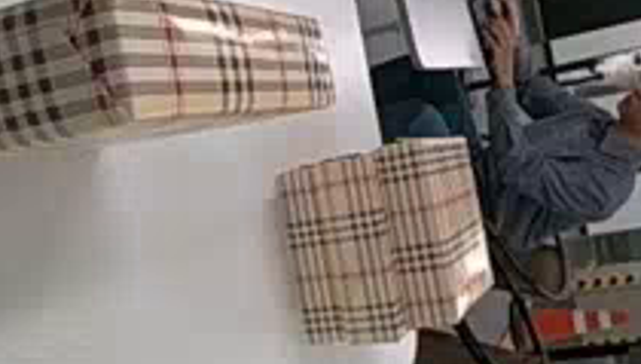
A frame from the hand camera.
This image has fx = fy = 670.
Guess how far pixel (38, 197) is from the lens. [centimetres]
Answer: about 24.7 cm
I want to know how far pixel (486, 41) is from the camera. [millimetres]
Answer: about 1604 mm
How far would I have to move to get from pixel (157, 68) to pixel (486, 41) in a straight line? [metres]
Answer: about 1.560 m
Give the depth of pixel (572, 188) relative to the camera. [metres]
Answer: about 1.619 m
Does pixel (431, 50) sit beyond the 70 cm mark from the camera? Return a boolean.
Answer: true
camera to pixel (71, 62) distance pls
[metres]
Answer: about 0.140 m
